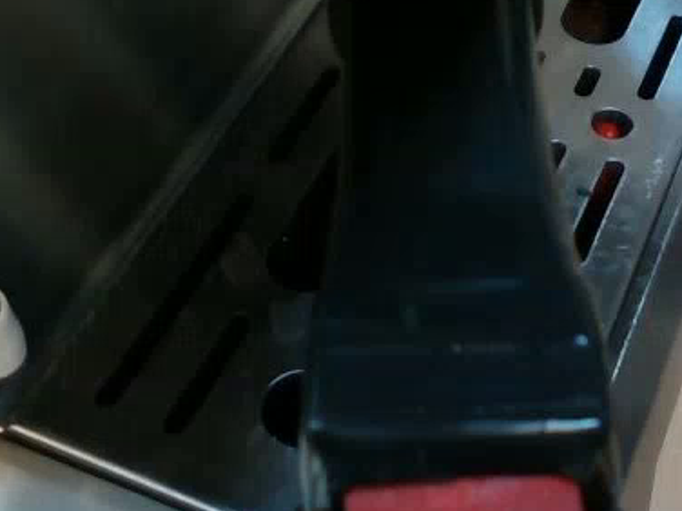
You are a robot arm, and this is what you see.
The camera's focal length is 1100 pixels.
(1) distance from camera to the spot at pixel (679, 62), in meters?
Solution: 0.301 m
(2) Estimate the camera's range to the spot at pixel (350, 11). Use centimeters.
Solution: 12.9 cm
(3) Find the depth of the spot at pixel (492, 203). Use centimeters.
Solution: 10.5 cm
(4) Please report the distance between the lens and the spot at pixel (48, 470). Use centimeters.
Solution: 22.6 cm
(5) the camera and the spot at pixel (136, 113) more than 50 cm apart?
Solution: No
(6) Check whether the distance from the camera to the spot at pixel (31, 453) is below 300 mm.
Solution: Yes
